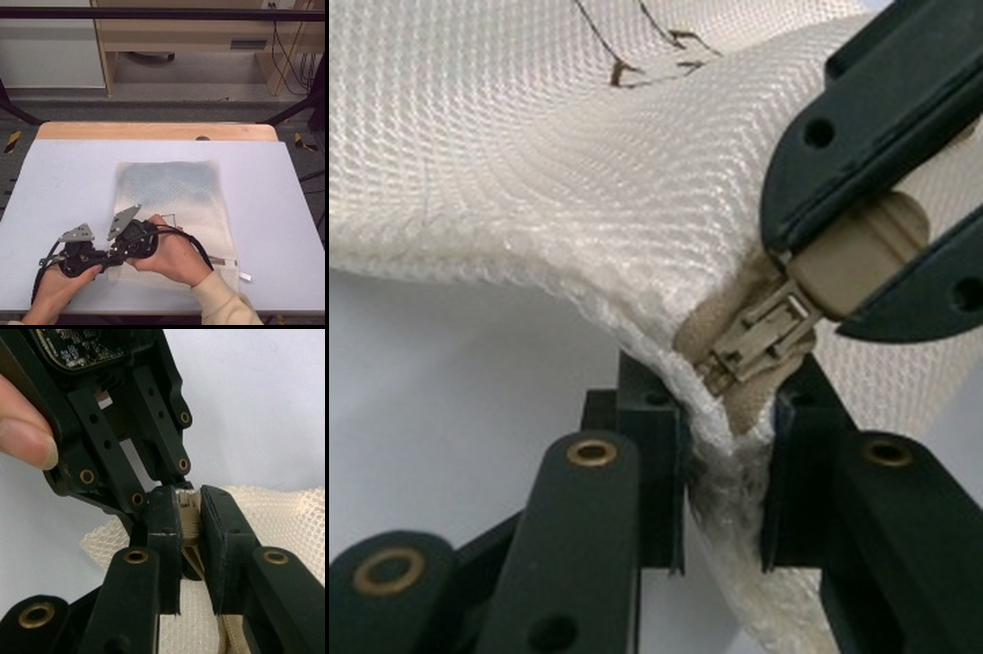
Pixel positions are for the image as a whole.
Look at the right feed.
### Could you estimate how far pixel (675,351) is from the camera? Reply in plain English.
From where the picture was taken, pixel (675,351) is about 0.072 m away.

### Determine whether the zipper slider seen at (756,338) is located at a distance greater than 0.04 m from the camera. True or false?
True.

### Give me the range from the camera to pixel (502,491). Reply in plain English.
Relative to the camera, pixel (502,491) sits at a depth of 0.111 m.

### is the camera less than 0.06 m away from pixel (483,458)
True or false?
False.

